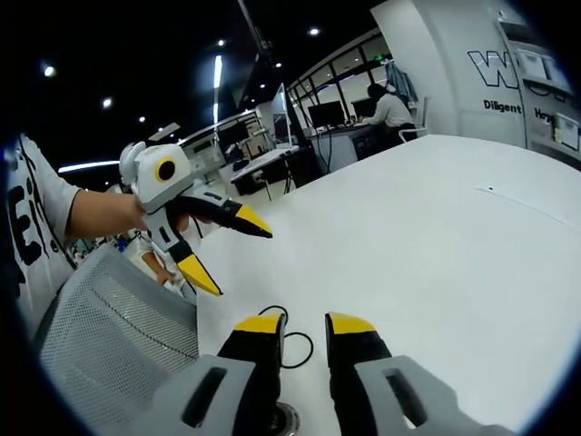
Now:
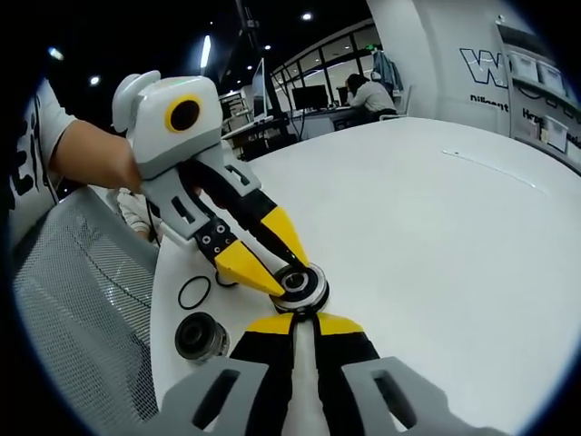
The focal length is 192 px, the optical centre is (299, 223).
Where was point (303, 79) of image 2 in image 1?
[317, 94]
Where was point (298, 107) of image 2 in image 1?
[315, 125]
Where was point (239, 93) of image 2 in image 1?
[254, 111]
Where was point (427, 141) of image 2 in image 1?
[458, 171]
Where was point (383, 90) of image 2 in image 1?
[400, 103]
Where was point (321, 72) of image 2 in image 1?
[334, 86]
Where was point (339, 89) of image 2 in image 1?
[353, 103]
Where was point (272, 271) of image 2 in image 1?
hidden
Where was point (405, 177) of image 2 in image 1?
[448, 230]
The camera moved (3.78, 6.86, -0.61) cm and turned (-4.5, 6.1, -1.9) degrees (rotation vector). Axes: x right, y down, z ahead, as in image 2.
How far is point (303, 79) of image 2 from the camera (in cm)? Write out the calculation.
Same point in image 1: (317, 94)
Lens distortion: too large to triangulate
Depth ≈ 344.4 cm
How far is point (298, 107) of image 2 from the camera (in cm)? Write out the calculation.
Same point in image 1: (315, 125)
Lens distortion: too large to triangulate
Depth ≈ 229.4 cm
